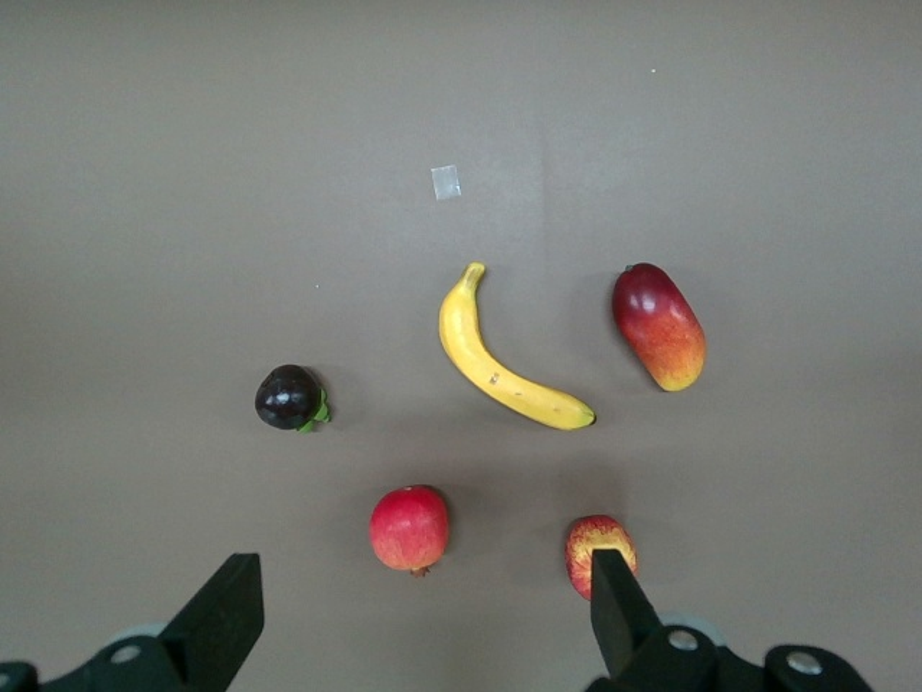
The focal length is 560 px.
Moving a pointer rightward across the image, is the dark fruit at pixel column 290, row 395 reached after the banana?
no
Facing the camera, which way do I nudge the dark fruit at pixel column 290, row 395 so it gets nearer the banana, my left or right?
left
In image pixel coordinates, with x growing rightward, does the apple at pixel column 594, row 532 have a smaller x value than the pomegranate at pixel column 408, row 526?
no
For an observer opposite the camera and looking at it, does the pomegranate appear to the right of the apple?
yes
